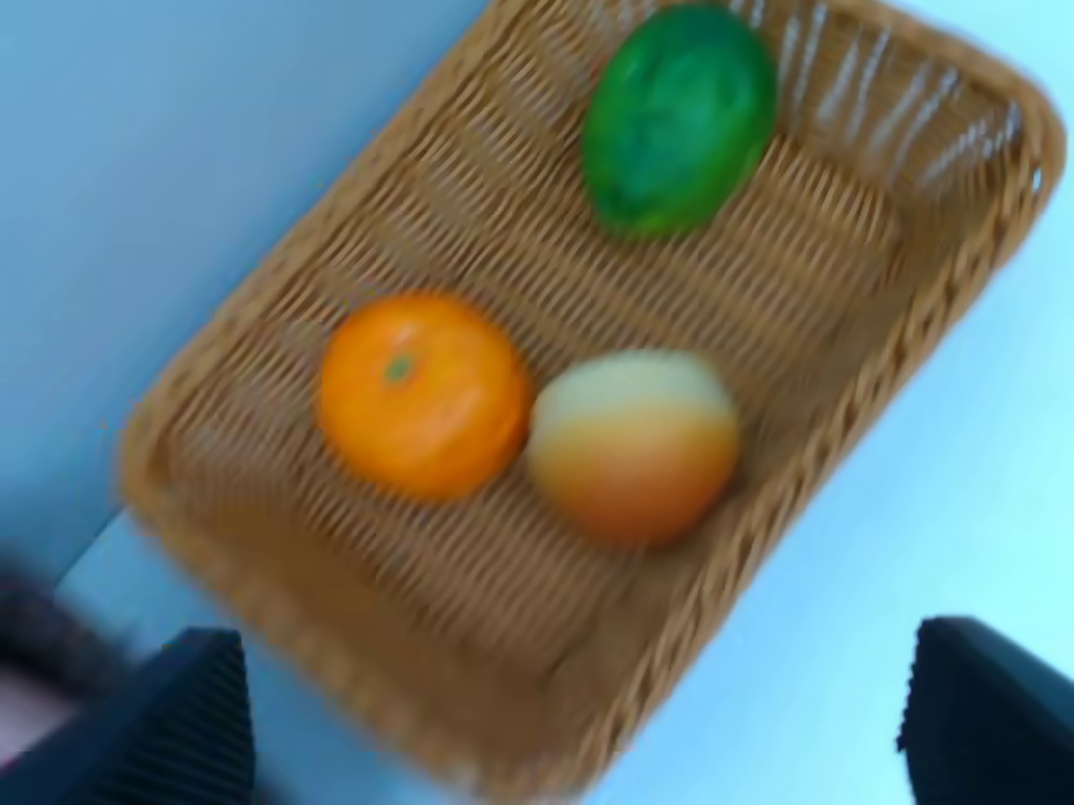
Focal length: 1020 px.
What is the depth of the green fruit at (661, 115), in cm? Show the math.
Actual span ≈ 6.5 cm
Opposite edges: (598, 84), (757, 163)
Apparent span = √((757 − 598)² + (163 − 84)²) = 178 px
Depth = focal length × actual span ÷ apparent span = 1020 × 6.5 ÷ 178 = 37.2 cm
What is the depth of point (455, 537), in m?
0.387
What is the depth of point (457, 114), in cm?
39.4
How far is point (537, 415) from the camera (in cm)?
35.9
